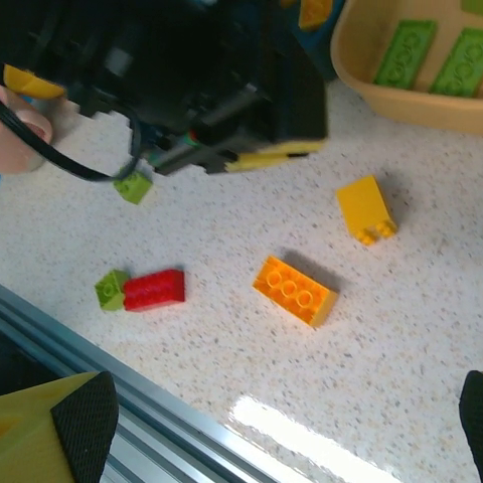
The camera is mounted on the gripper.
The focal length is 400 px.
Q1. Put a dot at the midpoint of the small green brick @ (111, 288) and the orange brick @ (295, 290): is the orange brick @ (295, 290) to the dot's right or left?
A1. right

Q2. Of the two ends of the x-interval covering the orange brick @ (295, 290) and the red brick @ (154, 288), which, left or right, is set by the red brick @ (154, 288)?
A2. left

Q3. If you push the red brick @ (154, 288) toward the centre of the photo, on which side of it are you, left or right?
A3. left

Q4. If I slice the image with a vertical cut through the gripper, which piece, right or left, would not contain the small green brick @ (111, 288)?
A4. right

